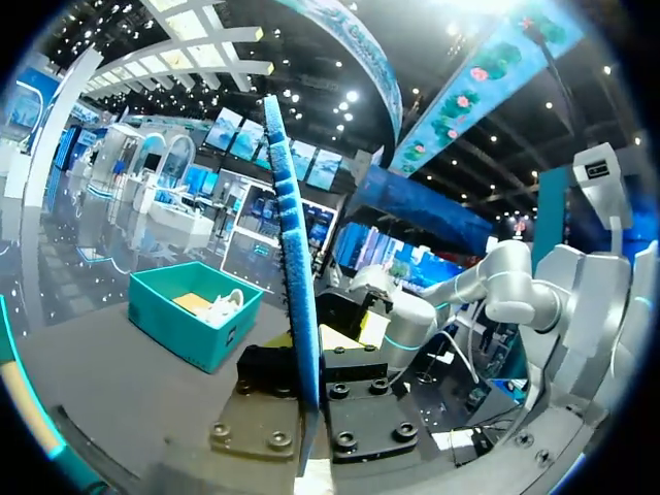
Operator: How far from the camera would you say pixel (466, 405) is? Write numbers in words.
Robot: One hundred fifty-three centimetres.
Operator: How far from the camera would you say pixel (228, 144) is? Write numbers in words.
Robot: Five hundred eighty-four centimetres.
Operator: How far from the camera would you say pixel (169, 217) is? Write numbers in words.
Robot: Four hundred twenty-eight centimetres.
